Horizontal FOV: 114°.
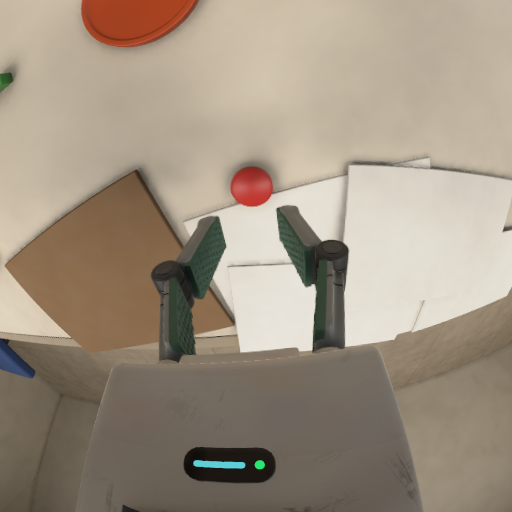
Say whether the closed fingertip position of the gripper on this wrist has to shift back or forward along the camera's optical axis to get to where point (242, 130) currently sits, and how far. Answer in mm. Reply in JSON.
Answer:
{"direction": "forward", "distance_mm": 33}

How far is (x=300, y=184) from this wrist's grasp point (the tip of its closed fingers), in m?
0.091

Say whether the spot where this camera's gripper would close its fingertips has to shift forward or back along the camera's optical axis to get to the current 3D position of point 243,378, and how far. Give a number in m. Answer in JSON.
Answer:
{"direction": "back", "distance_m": 0.101}

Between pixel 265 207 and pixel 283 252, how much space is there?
0.054 metres

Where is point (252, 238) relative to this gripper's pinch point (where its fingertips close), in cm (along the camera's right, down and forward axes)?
(0.0, -0.4, 9.1)

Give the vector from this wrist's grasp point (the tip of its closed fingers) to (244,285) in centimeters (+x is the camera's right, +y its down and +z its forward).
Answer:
(-0.9, 4.5, 12.4)

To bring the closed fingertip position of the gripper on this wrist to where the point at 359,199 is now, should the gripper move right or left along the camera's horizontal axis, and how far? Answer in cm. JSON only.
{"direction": "right", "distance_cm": 9.8}

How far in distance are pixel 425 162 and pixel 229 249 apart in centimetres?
21.5

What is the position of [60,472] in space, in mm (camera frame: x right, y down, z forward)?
(-2408, 2666, 1676)

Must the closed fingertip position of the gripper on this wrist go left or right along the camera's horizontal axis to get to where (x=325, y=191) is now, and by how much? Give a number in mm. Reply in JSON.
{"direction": "right", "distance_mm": 66}

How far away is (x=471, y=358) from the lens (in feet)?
7.116

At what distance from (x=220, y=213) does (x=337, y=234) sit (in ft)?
0.381

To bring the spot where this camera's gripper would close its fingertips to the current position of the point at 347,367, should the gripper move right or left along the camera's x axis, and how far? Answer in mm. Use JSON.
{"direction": "right", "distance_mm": 25}

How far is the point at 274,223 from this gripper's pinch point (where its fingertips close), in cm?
8.6

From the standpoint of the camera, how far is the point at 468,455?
1.392 meters

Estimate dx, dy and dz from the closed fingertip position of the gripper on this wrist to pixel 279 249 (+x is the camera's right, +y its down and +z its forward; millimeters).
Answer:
(27, 6, 99)

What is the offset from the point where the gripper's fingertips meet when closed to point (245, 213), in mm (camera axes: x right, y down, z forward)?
(-6, -26, 75)

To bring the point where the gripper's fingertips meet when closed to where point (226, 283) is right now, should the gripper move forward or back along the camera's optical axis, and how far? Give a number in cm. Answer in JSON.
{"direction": "forward", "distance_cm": 12.5}

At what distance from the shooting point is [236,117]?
7.24 inches

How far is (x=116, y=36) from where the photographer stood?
12.7cm
